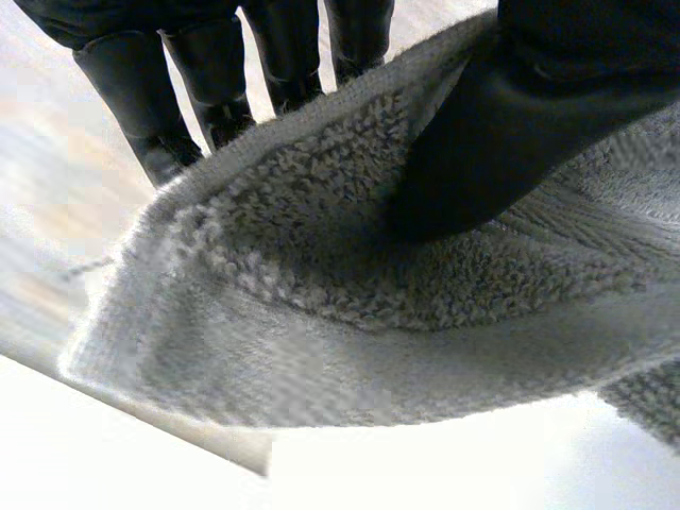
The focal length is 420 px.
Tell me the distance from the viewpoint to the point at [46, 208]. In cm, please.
Around 49.6 centimetres.
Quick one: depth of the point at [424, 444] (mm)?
Around 387 millimetres.
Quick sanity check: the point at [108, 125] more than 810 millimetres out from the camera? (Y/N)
N.
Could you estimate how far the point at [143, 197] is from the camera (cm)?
Around 52.3 centimetres.
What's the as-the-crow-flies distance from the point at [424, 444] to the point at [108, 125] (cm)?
Around 50.5 centimetres.
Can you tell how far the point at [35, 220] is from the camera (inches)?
Around 19.5 inches.
